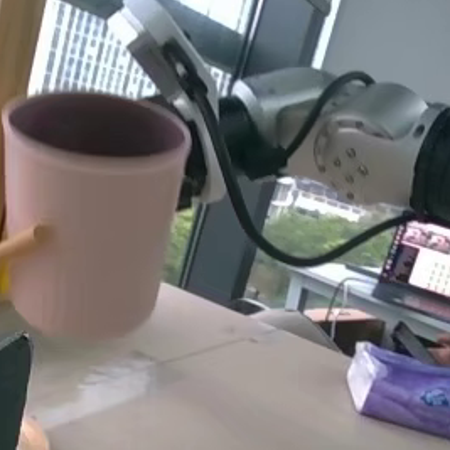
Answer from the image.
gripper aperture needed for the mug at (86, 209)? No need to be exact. about 0.07 m
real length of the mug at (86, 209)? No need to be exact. about 0.11 m
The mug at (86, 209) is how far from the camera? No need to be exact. about 0.27 m
